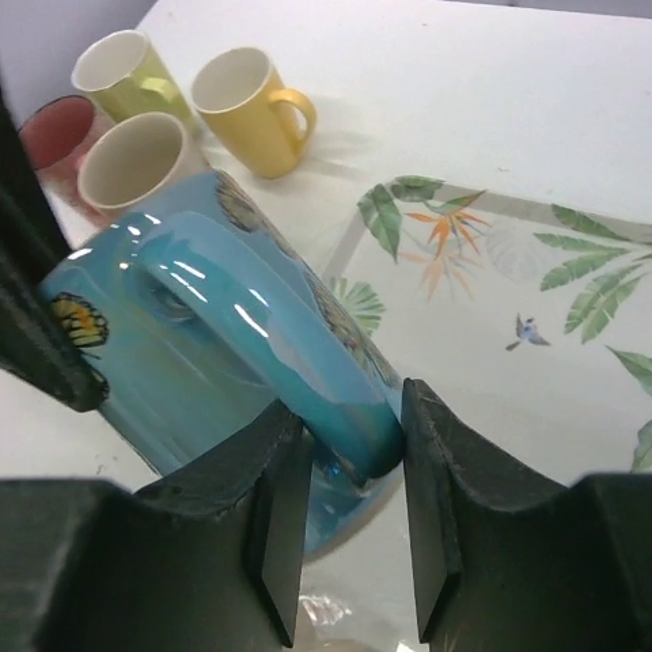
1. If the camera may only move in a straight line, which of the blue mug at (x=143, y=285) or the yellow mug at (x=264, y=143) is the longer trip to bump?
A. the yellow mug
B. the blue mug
A
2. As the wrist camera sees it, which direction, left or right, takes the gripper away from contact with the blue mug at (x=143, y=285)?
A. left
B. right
B
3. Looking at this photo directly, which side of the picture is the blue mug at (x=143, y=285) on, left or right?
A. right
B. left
B
